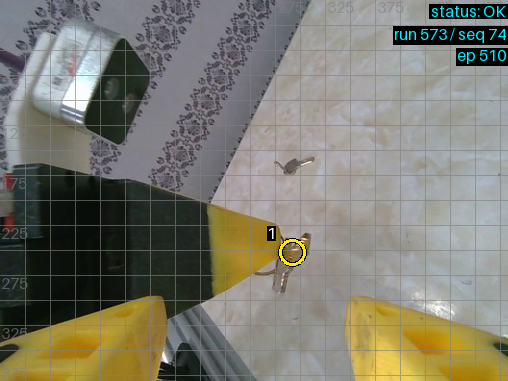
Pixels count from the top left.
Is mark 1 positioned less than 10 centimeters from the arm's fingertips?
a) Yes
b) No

a) Yes

